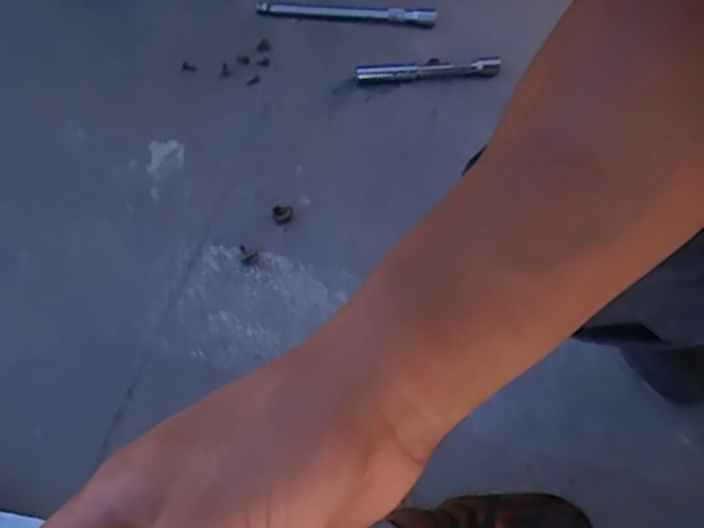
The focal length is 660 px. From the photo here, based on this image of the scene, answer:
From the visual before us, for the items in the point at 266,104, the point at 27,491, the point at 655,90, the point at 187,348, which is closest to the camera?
the point at 655,90

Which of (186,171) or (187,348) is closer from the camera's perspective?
(187,348)

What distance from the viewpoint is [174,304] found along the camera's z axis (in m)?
0.67

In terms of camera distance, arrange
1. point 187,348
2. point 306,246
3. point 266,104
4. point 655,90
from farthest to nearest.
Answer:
point 266,104, point 306,246, point 187,348, point 655,90

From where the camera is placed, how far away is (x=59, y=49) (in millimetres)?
837

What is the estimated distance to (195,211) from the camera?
73.0cm

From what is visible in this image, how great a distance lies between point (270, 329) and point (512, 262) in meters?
0.46

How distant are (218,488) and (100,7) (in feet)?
2.89

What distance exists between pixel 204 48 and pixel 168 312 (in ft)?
1.25

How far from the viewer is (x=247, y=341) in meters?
0.65

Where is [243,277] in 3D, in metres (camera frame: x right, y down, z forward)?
(-0.114, 0.014, 0.686)

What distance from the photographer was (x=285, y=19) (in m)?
0.89

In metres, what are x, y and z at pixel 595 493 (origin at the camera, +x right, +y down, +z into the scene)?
(0.213, 0.201, 0.589)

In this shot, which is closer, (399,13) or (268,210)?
(268,210)

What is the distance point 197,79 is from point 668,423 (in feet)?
2.15

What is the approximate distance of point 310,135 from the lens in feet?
2.56

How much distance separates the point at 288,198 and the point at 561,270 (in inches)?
20.91

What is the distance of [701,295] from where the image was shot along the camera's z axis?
0.34m

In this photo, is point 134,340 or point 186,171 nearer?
point 134,340

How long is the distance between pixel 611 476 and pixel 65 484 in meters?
0.48

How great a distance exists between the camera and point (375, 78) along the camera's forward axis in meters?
0.82

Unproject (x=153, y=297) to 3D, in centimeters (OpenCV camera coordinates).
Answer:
(-20.3, 3.4, 66.5)

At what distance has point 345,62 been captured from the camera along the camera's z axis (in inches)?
33.02
